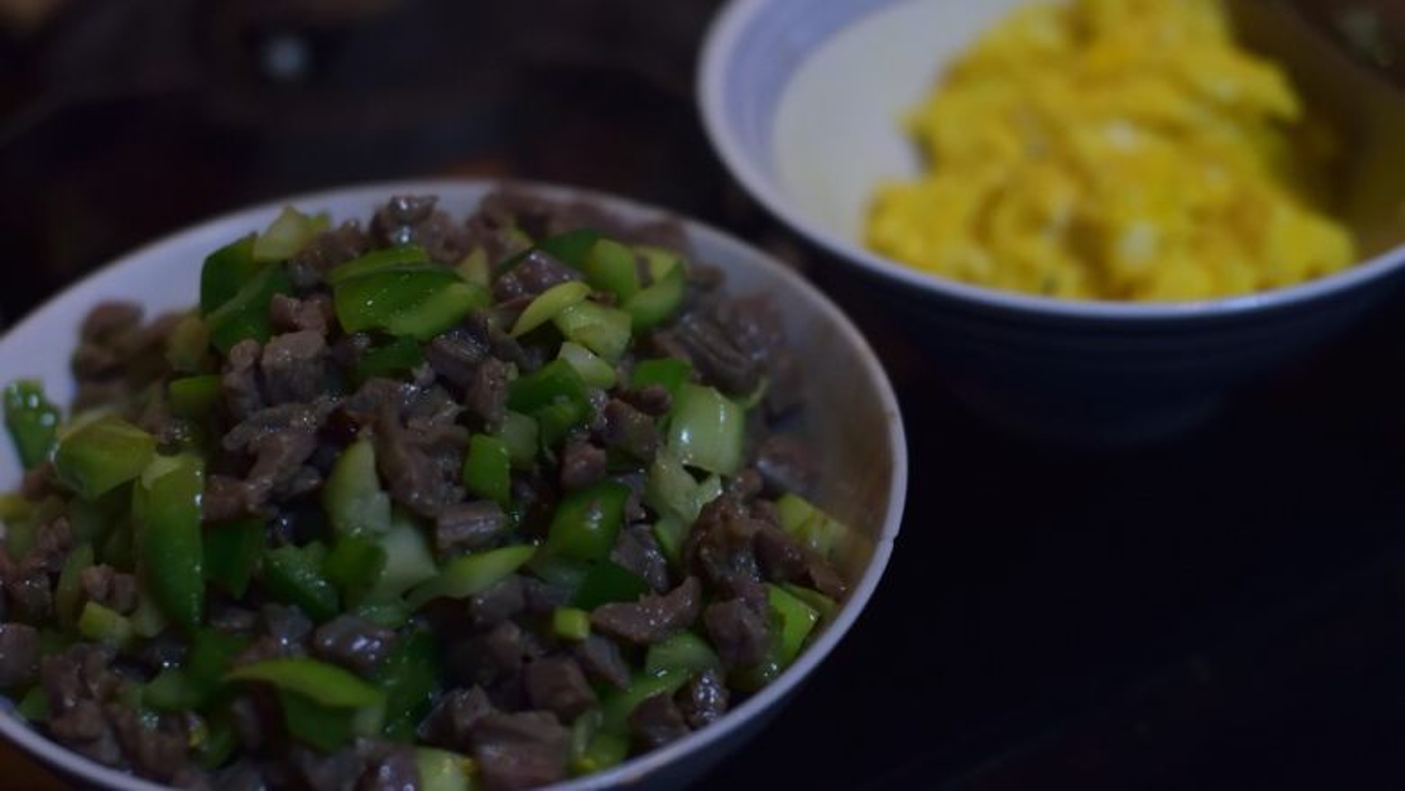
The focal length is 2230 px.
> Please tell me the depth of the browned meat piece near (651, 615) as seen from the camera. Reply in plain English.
The browned meat piece near (651, 615) sits 17.4 inches from the camera.
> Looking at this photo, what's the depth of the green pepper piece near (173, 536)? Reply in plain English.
Relative to the camera, the green pepper piece near (173, 536) sits at a depth of 17.0 inches.
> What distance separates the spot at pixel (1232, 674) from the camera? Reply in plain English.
Measured from the camera, the spot at pixel (1232, 674) is 19.8 inches away.
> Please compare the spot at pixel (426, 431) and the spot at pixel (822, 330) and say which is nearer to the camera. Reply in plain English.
Weighing the spot at pixel (426, 431) against the spot at pixel (822, 330) for camera distance, the nearer is the spot at pixel (426, 431).
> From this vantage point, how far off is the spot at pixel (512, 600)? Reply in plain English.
The spot at pixel (512, 600) sits 17.1 inches from the camera.
